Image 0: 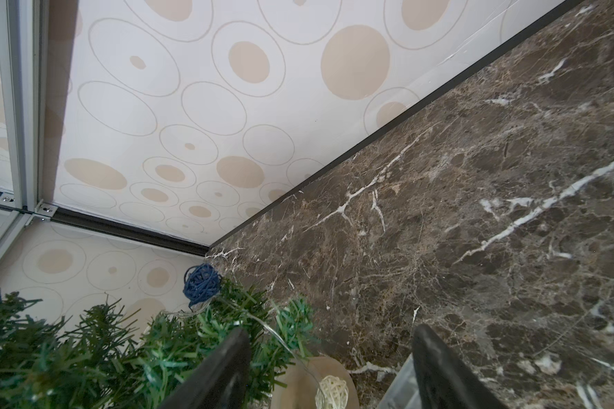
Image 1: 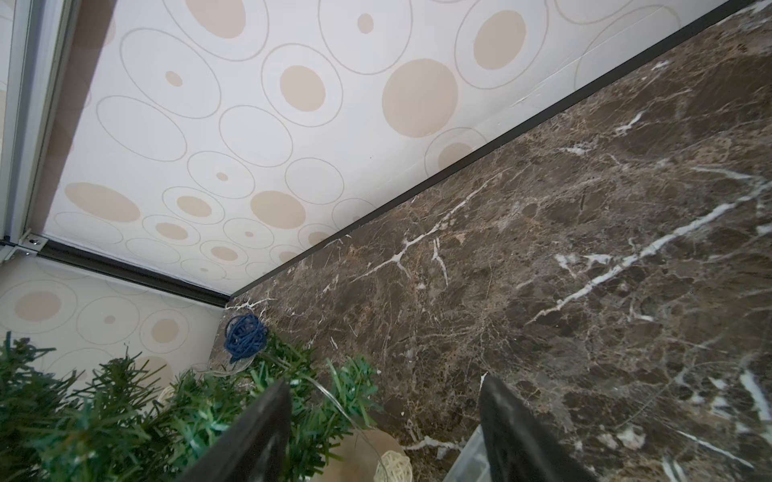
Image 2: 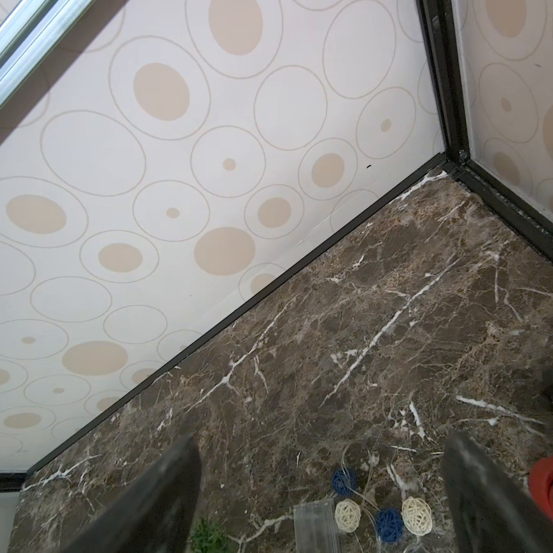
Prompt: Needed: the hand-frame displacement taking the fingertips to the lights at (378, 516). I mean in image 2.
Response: 0.064 meters to the right; 0.295 meters down; 0.136 meters forward

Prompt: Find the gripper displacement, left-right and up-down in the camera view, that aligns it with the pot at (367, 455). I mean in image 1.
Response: 0.017 meters to the left; 0.204 meters down

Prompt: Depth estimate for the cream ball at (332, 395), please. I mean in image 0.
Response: about 0.194 meters

